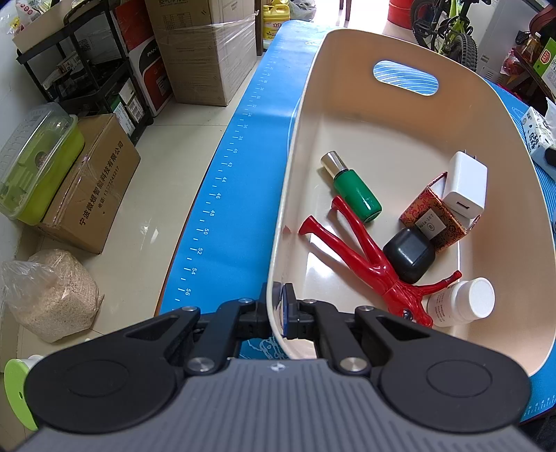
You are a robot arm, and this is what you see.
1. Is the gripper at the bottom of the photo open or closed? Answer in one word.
Closed
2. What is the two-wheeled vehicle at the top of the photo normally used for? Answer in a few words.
riding from place to place
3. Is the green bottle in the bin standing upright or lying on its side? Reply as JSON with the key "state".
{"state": "lying on its side"}
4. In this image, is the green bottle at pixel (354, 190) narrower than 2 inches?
Yes.
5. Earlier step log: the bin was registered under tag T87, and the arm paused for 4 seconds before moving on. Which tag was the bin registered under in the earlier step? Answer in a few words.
tag T87
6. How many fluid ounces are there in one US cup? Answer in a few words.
8 fluid ounces
